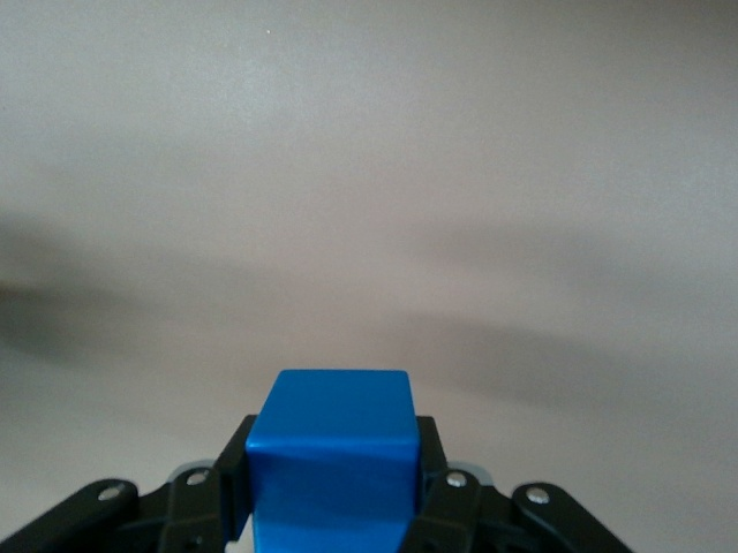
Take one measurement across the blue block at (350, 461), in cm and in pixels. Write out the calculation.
Actual size ~ 4.9 cm
Edge pixels: (248, 461), (419, 461)
Size in pixels = 419 - 248 = 171 px
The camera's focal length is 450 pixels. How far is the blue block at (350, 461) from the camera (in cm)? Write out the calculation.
Depth = focal length * actual size / size in pixels = 450 * 4.9 / 171 = 12.9 cm
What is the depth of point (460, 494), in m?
0.108
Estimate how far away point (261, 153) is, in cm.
33.6
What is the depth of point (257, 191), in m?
0.344
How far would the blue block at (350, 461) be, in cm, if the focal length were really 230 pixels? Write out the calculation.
Depth = focal length * actual size / size in pixels = 230 * 4.9 / 171 = 6.6 cm
